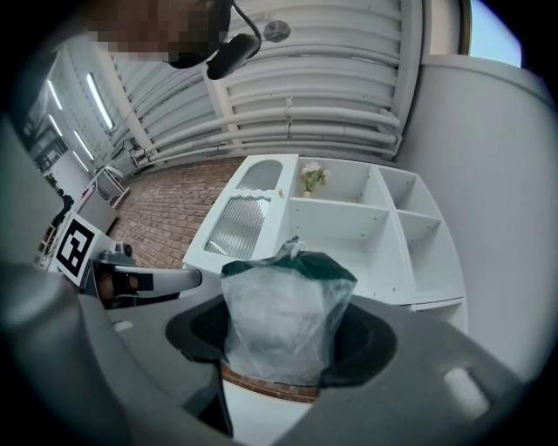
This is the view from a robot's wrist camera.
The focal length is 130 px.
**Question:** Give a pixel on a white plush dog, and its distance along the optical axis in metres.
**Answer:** I can't answer that: there isn't a white plush dog in the photo.

